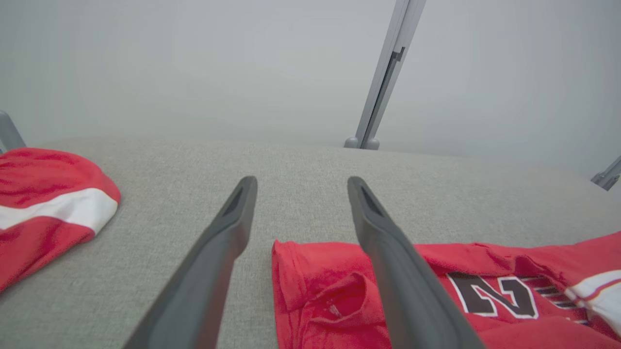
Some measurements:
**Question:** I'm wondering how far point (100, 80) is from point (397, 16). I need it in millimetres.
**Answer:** 729 mm

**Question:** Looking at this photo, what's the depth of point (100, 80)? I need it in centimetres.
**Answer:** 55.2 cm

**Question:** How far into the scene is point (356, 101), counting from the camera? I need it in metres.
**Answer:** 0.649 m

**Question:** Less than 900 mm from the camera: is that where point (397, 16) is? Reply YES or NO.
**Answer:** YES

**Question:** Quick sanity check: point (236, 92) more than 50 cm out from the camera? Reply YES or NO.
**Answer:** YES

